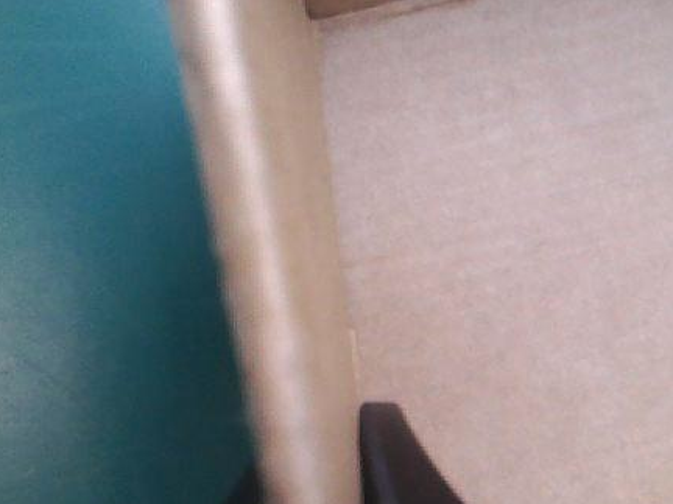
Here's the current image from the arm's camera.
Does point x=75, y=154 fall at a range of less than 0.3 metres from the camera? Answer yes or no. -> Yes.
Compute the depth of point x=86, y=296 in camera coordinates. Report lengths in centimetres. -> 14.5 centimetres.
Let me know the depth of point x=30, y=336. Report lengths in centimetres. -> 14.6 centimetres.
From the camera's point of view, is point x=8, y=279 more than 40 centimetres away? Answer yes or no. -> No.
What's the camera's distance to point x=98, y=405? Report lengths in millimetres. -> 149 millimetres.
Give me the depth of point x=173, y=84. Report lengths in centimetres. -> 13.8 centimetres.
